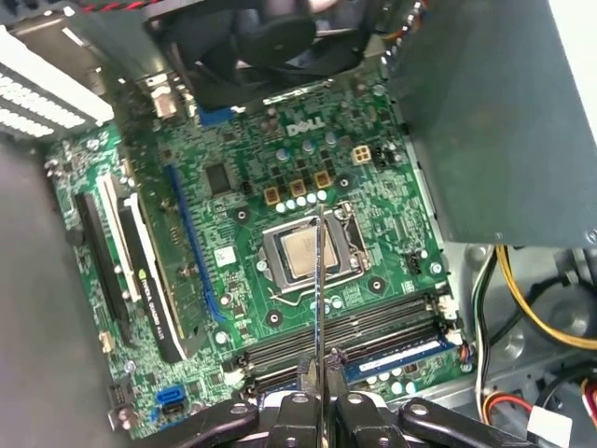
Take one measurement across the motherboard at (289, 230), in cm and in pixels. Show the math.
Physical size ≈ 24.4 cm
Edge pixels: (83, 282), (422, 197)
Size in pixels = √((422 - 83)² + (282 - 197)²) = 349 px
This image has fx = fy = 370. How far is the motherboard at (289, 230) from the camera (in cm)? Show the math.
Distance from the camera = focal length × physical size / size in pixels = 370 × 24.4 / 349 = 25.9 cm
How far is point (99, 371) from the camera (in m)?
0.25
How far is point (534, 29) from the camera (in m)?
0.13
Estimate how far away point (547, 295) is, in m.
0.27
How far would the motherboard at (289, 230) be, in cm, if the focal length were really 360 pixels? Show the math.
Distance from the camera = focal length × physical size / size in pixels = 360 × 24.4 / 349 = 25.2 cm
